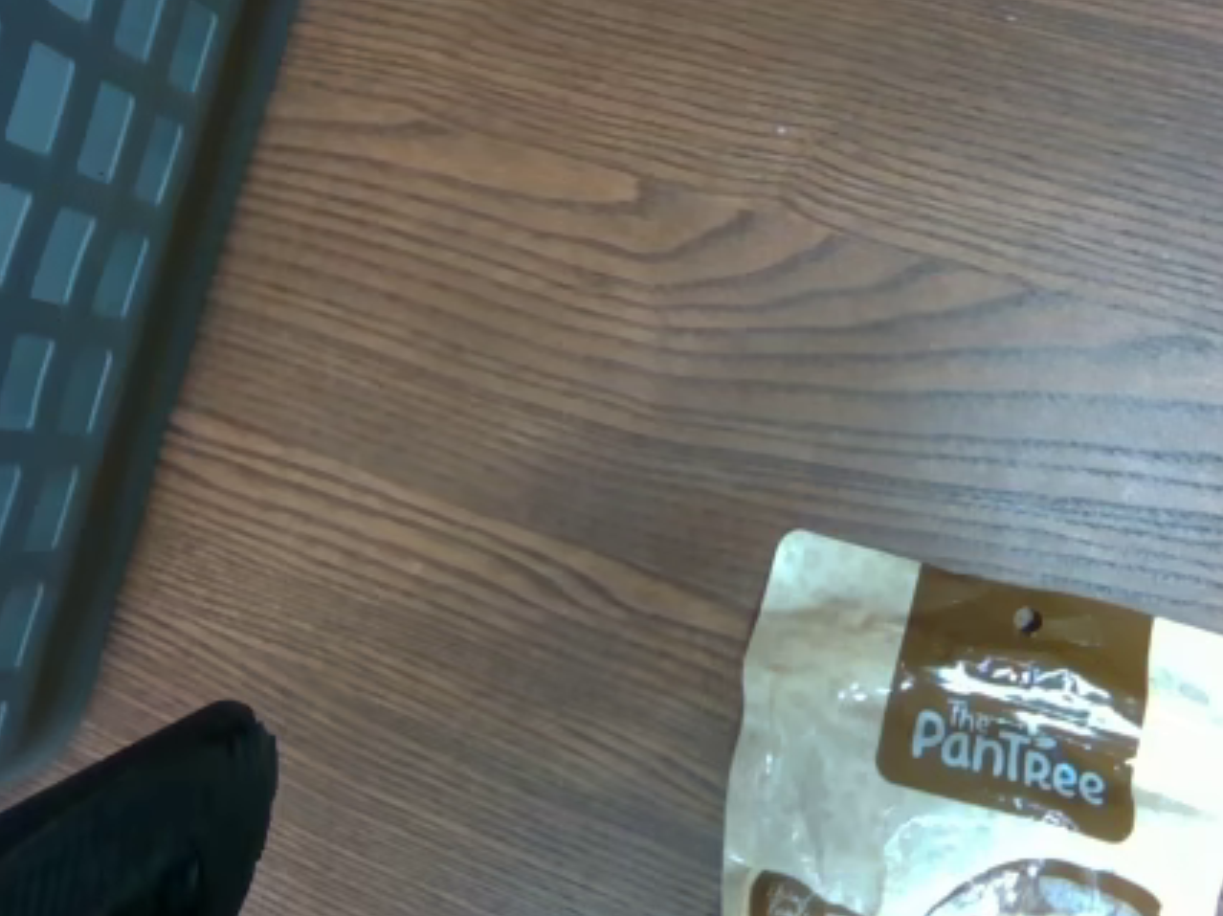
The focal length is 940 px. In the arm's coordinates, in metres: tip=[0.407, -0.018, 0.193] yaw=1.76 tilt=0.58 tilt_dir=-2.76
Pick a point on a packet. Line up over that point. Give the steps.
Packet: at (997, 756)
Going straight down, the gripper lands at: (826, 610)
Gap right in the image ≈ 0.050 m
Gap up in the image ≈ -0.039 m
Image right, in the arm's axes = (cos(yaw), sin(yaw)) = (cos(1.76), sin(1.76)) = (-0.188, 0.982)
Image up, in the arm's axes = (-sin(yaw), cos(yaw)) = (-0.982, -0.188)
Move = gap right · image right + gap up · image up = 0.050 · (-0.188, 0.982) + (-0.039) · (-0.982, -0.188) = (0.029, 0.056) m
Goal = tip + move = (0.407, -0.018) + (0.029, 0.056) = (0.436, 0.038) m
Length of the move = √(0.029² + 0.056²) = 0.063 m
Lined up before moving (within 0.02 m)? 0.063 ≥ 0.02, so no
